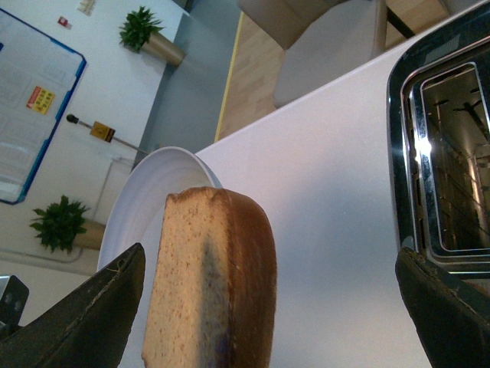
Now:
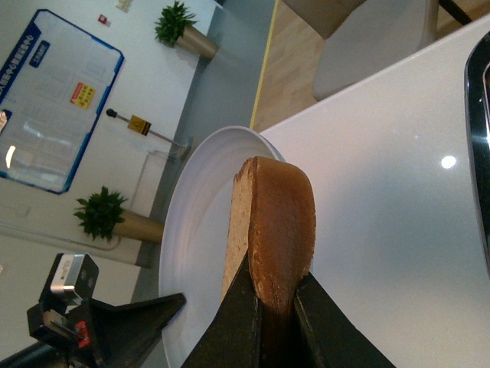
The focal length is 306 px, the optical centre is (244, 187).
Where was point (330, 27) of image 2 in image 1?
[289, 39]
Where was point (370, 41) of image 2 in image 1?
[327, 54]
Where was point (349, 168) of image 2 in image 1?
[300, 176]
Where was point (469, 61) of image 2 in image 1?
[390, 78]
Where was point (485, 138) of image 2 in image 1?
[401, 150]
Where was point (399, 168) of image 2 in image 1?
[345, 177]
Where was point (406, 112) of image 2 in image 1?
[352, 122]
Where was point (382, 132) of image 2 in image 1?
[330, 141]
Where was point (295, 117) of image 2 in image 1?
[252, 126]
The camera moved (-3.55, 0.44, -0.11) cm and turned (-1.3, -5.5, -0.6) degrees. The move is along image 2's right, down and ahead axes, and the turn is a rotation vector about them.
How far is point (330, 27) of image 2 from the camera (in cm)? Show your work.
In image 1: (289, 39)
Lens distortion: small
With the camera's turn undone = (289, 39) rotated by (1.3, 5.5, 0.6) degrees = (322, 28)
Parallax in x = 322 - 330 = -8 px, too small to triangulate
Estimated depth ≈ 130.0 cm
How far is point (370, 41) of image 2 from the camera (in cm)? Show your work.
In image 1: (327, 54)
Lens distortion: small
With the camera's turn undone = (327, 54) rotated by (1.3, 5.5, 0.6) degrees = (362, 42)
Parallax in x = 362 - 370 = -8 px, too small to triangulate
Estimated depth ≈ 108.5 cm
